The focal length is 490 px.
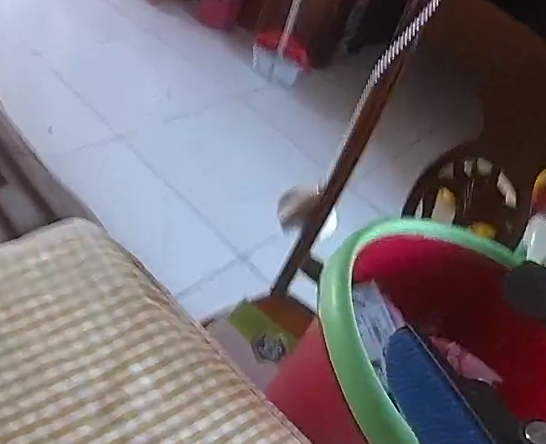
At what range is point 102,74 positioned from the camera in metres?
1.77

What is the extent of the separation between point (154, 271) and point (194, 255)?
0.13 m

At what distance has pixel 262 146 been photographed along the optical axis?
176.9cm

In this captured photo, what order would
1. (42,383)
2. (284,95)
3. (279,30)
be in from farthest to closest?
1. (279,30)
2. (284,95)
3. (42,383)

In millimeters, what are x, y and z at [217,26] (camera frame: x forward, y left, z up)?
(2309, 257, 968)

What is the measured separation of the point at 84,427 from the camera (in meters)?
0.25

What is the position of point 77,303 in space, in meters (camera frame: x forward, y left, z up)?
(0.299, 0.125, -0.054)

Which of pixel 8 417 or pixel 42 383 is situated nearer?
pixel 8 417

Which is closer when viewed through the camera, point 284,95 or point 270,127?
point 270,127

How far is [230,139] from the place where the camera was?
5.684ft

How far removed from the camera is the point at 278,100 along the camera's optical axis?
202.3 cm

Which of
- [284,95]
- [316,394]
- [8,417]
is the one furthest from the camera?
[284,95]

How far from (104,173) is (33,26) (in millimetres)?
1022

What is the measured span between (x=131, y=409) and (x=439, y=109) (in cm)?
254.2

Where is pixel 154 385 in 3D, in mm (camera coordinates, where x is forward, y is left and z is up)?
(280, 69, -99)

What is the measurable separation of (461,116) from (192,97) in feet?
5.04

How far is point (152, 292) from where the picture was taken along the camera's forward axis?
339 mm

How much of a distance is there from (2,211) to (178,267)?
3.186 ft

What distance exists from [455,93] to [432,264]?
101.89 inches

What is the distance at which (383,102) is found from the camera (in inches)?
23.86

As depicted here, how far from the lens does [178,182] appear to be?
1504 mm

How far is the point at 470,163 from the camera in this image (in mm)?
592

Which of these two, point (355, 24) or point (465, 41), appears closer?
point (465, 41)
